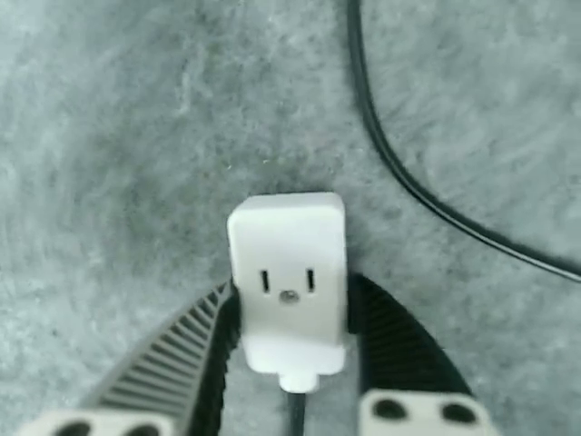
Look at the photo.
<question>From this vantage point, how far off is pixel (x=379, y=169)?
A) 14 millimetres
B) 118 millimetres
C) 58 millimetres
D) 28 millimetres</question>
<answer>B</answer>
<question>What is the Euclidean distance between pixel (x=57, y=15) and the white outlet socket @ (x=288, y=282)?
A) 103 millimetres
B) 50 millimetres</question>
<answer>A</answer>
<question>Where along the depth axis is pixel (x=133, y=18), counting from the camera?
A) 118 millimetres
B) 65 millimetres
C) 36 millimetres</question>
<answer>A</answer>
<question>Checking: how far is the white outlet socket @ (x=288, y=282) from my camera right now?
A) 108 millimetres
B) 42 millimetres
C) 68 millimetres
D) 174 millimetres</question>
<answer>A</answer>
